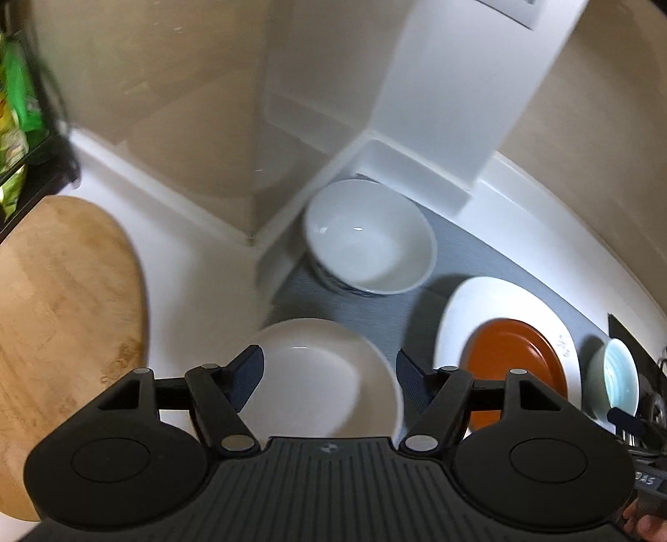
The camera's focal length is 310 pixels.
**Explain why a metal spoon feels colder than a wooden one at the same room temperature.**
Metal conducts heat away from your hand faster than wood does.

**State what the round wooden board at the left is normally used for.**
It is normally used for cutting or serving food.

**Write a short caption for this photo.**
Dishes in a kitchen corner

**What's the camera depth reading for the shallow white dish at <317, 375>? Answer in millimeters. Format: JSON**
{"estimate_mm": 248}

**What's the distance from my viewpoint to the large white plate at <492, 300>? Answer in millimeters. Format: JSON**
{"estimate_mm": 291}

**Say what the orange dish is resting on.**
The orange dish is resting on a white plate.

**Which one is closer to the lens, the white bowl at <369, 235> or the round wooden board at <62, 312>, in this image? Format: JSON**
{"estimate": "round wooden board"}

